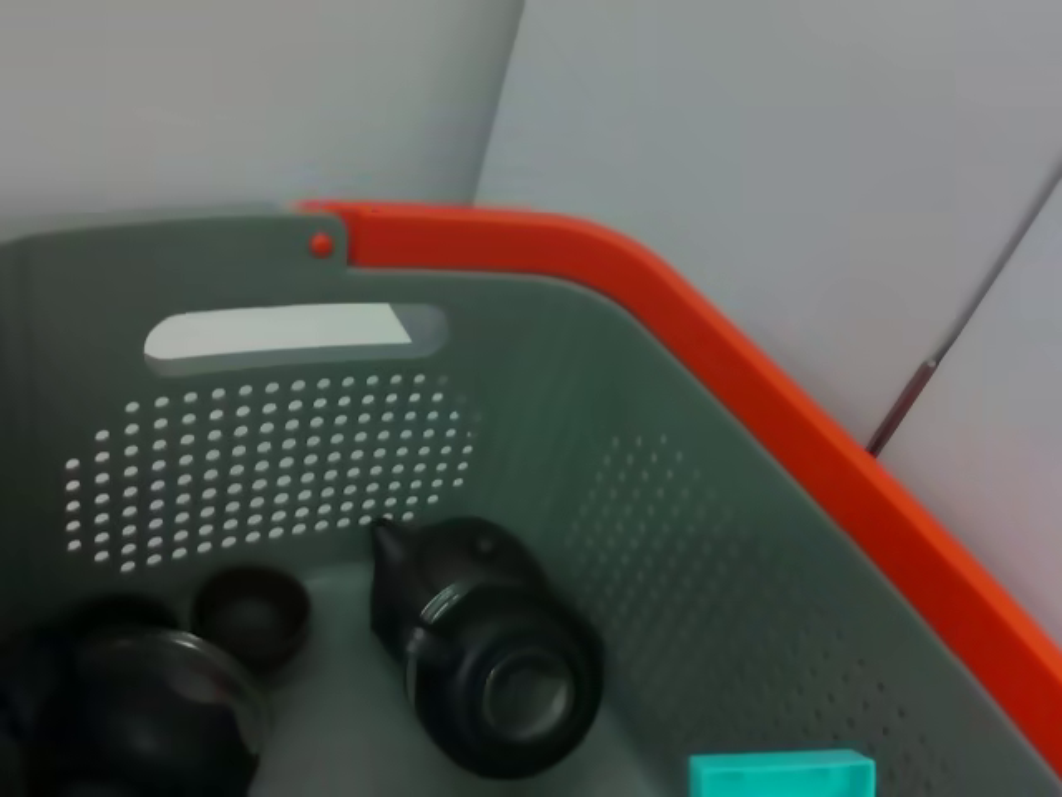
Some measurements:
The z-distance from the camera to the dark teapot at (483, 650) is 38.4cm.
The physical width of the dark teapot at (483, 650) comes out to 6.8cm.
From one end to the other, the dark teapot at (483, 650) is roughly 11.6cm.
